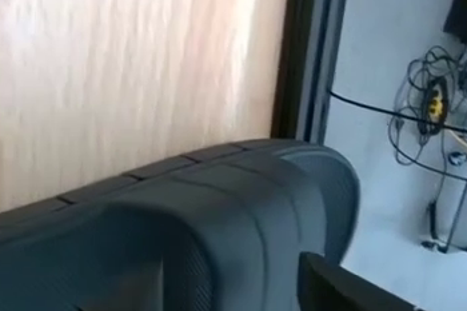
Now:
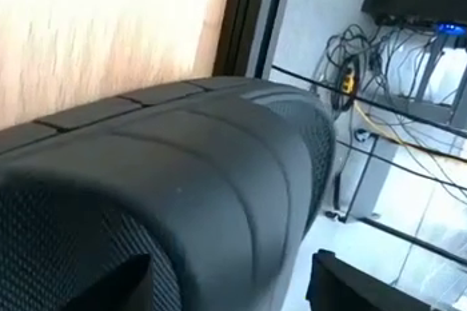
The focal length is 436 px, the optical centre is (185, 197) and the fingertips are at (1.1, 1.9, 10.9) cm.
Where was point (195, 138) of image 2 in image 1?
[232, 184]
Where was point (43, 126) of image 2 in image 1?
[128, 177]
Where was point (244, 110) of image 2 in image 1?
[272, 164]
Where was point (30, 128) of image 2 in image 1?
[119, 179]
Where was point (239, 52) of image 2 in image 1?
[293, 108]
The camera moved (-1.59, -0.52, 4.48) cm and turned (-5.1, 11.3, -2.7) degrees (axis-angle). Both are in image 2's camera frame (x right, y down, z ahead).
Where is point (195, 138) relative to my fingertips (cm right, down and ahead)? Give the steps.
In image 1: (232, 184)
Lens distortion: small
Without the rotation = (232, 184) rotated by (5.1, -11.3, 2.7) degrees = (147, 145)
Disparity in x = 147 - 195 = -48 px
Pixels from centre = 147 - 185 = -38 px
Depth = (focal length * move right - pixels from centre * move ahead) / disparity = (436 * (-1.59) - (-38) * 4.48) / (-48) = (-693.24 - (-170.24)) / (-48) = -523 / (-48) = 10.9 cm
Right of the camera = (x - centre x) * depth / focal length = (195 - 185) * 10.9 / 436 = 0.2 cm
Down from the camera = (y - centre y) * depth / focal length = (138 - 197) * 10.9 / 436 = -1.5 cm
From the fingertips = (right, down, depth) - fingertips = (0.2, -1.5, 10.9) - (1.1, 1.9, 10.9) = (-0.9, -3.4, 0.0) cm
Would the fingertips close on that exact spot? no
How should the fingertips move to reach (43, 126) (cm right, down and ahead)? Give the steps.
In image 1: (128, 177)
Lens distortion: small
Without the rotation = (128, 177) rotated by (5.1, -11.3, 2.7) degrees = (38, 131)
Disparity in x = 38 - 43 = -5 px, too small to triangulate
Depth by eye ≈ 12.6 cm
Right of the camera = (x - centre x) * depth / focal length = (43 - 185) * 12.6 / 436 = -4.1 cm
Down from the camera = (y - centre y) * depth / focal length = (126 - 197) * 12.6 / 436 = -2.1 cm
From the fingertips = (right, down, depth) - fingertips = (-4.1, -2.1, 12.6) - (1.1, 1.9, 10.9) = (-5.2, -4.0, 1.7) cm
Would the fingertips close on that exact spot? no
